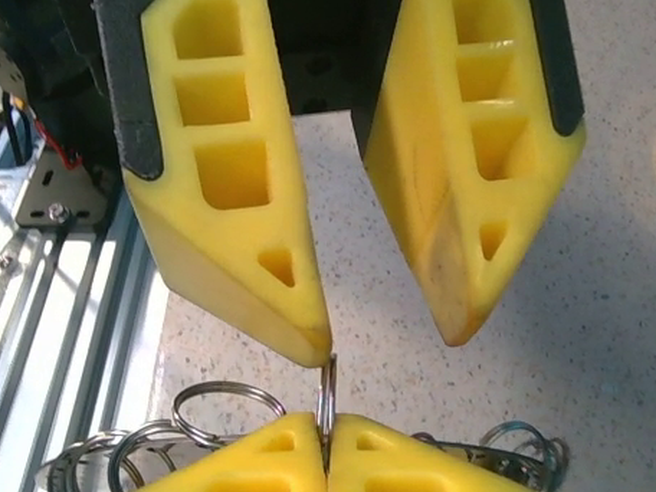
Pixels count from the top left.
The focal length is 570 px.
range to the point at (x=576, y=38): 0.53 m
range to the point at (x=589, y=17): 0.54 m
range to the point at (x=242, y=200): 0.09 m
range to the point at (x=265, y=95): 0.09 m
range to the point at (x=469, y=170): 0.09 m
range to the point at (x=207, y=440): 0.31 m
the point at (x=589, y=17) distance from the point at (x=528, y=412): 0.41 m
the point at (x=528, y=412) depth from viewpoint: 0.34 m
